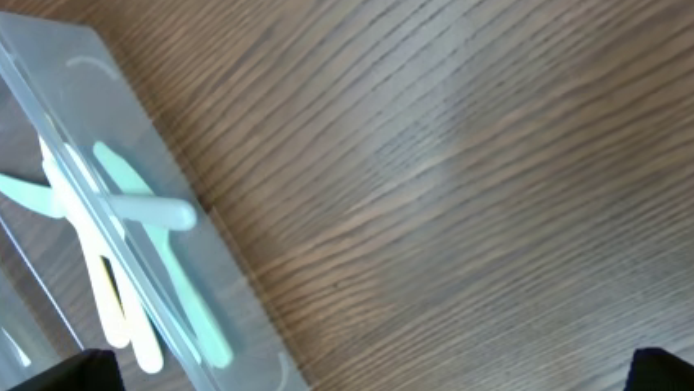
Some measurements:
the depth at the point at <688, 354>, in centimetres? approximately 29.8 centimeters
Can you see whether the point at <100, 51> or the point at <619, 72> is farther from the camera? the point at <100, 51>
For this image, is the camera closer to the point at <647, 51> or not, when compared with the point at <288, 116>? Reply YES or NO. YES
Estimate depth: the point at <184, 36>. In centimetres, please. approximately 33.7 centimeters
